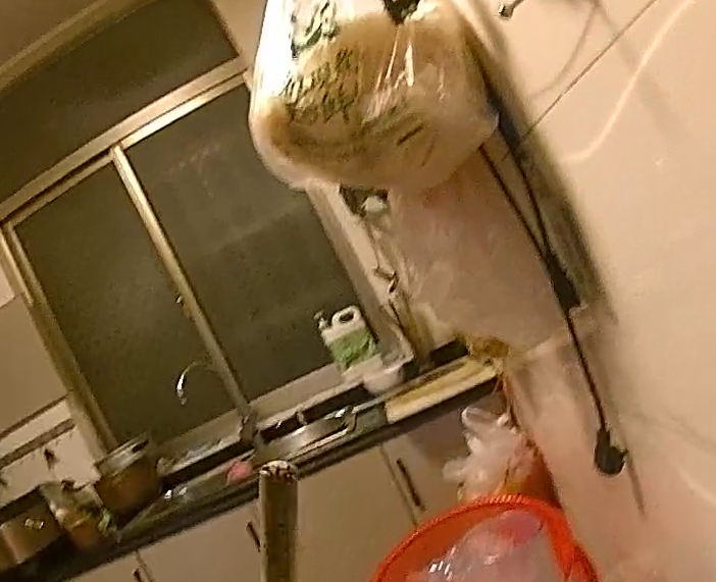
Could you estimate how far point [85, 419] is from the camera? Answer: 2.102 meters
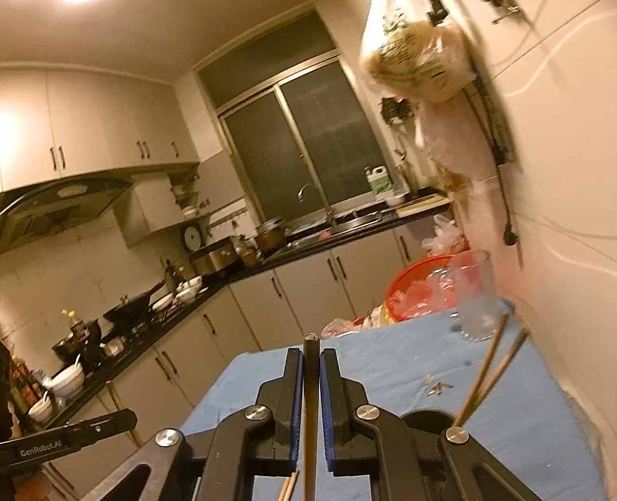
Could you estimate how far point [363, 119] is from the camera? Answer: 1.964 meters
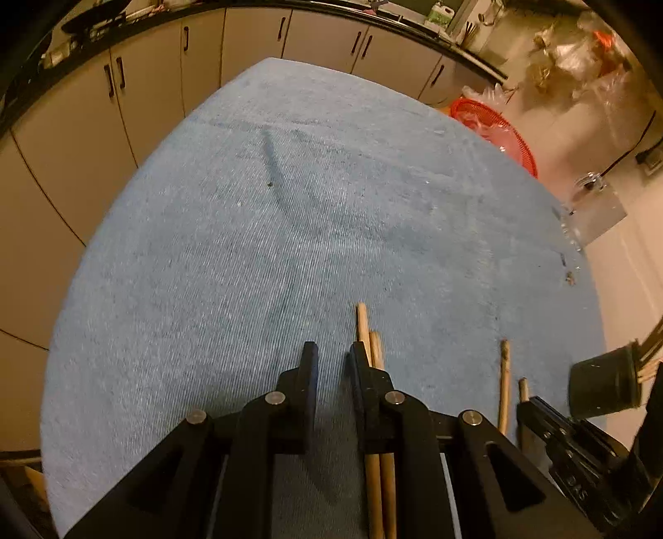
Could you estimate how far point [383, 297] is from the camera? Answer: 0.153 meters
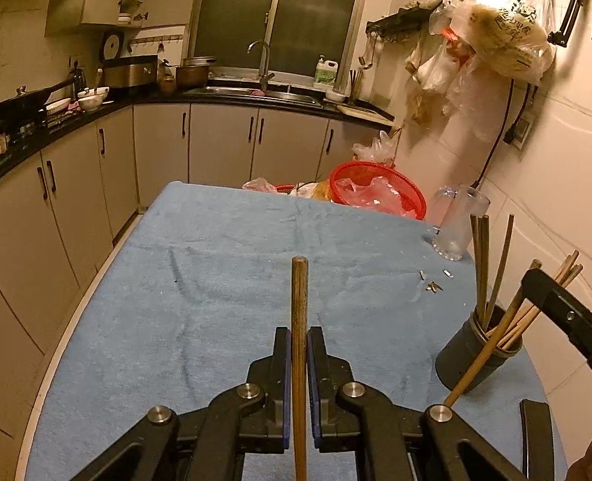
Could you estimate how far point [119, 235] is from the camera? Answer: 1.435 meters
